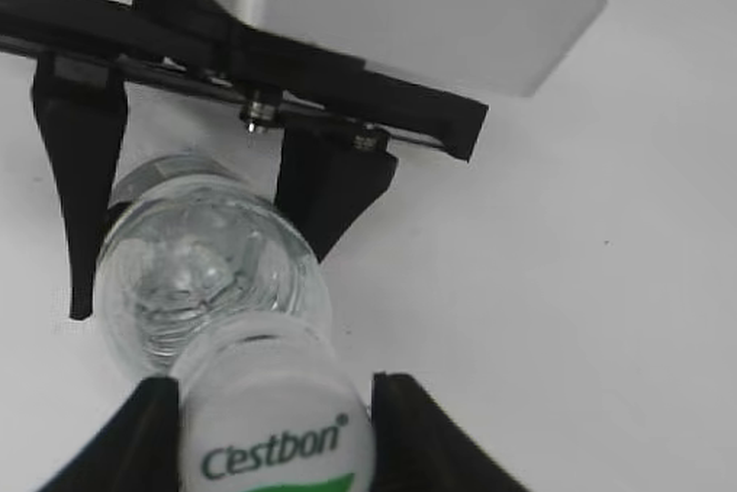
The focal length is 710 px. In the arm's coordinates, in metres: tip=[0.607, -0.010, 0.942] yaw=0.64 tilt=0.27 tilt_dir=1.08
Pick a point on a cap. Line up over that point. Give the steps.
Cap: pixel (274, 465)
Spot straight below the gripper: (278, 433)
Offset right in the image ≈ -0.005 m
Offset up in the image ≈ 0.004 m
Image right, in the arm's axes = (cos(yaw), sin(yaw)) = (cos(0.64), sin(0.64)) = (0.802, 0.597)
Image up, in the arm's axes = (-sin(yaw), cos(yaw)) = (-0.597, 0.802)
Move = offset right × image right + offset up × image up = -0.005 × (0.802, 0.597) + 0.004 × (-0.597, 0.802) = (-0.006, 0.000) m
Goal = tip + move = (0.607, -0.010) + (-0.006, 0.000) = (0.601, -0.010) m
Length of the move = √((-0.006)² + 0.000²) = 0.006 m
Lined up to begin with (within 0.02 m)? 0.006 < 0.02, so yes
